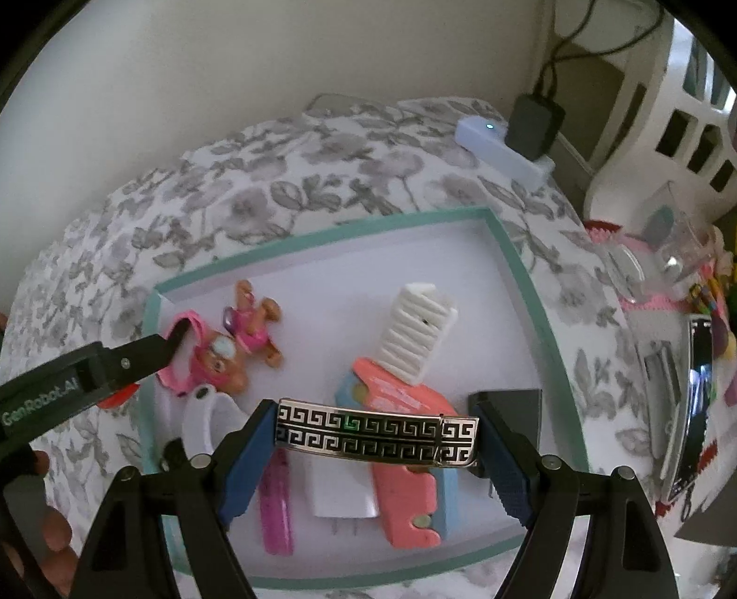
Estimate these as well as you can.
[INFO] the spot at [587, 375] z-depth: 17 centimetres
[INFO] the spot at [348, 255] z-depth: 23 centimetres
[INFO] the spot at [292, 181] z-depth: 28 centimetres
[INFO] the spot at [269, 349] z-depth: 19 centimetres
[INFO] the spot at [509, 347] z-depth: 18 centimetres
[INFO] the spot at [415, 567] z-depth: 12 centimetres
